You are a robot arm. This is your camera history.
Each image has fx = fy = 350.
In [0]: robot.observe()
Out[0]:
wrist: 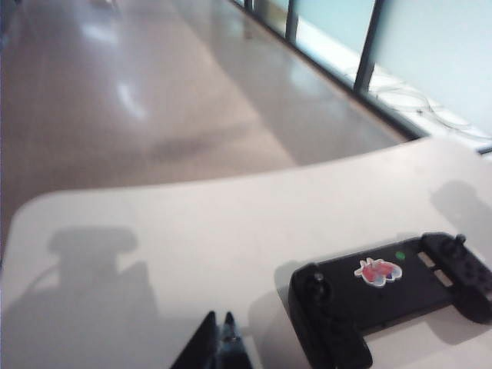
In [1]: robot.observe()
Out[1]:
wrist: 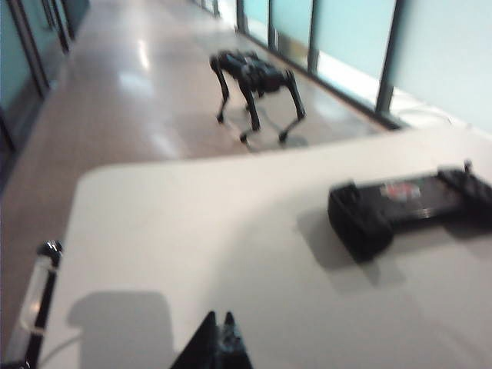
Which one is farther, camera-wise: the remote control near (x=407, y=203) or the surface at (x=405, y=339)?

the remote control near (x=407, y=203)

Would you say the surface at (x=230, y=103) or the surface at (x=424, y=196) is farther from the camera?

the surface at (x=230, y=103)

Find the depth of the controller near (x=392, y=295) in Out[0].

0.35 m

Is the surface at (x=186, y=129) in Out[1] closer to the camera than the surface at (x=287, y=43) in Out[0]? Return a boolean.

true

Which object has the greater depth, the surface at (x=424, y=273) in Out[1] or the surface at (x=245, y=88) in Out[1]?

the surface at (x=245, y=88) in Out[1]

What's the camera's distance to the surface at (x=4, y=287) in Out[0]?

0.36 m

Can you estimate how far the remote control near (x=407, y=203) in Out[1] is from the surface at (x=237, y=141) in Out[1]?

1.77 m

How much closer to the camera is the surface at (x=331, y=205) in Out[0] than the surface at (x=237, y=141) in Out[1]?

1.68 m

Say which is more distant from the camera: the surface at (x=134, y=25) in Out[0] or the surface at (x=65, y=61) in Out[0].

the surface at (x=134, y=25) in Out[0]

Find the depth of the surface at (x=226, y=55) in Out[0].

2.77 m

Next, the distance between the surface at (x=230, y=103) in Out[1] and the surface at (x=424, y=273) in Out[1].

2.43 m

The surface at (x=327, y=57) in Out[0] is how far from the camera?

2.65 m

